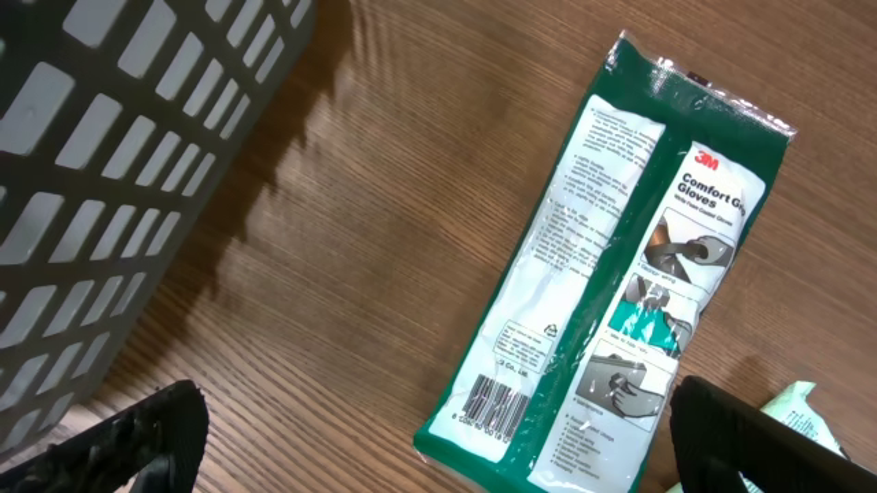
- direct distance the green pack located at x=540, y=425–the printed barcode located at x=495, y=406: 0.031 meters
- true width of the printed barcode: 0.035 meters
- distance from camera to the printed barcode: 0.270 meters
- the green pack distance from viewpoint: 0.272 meters
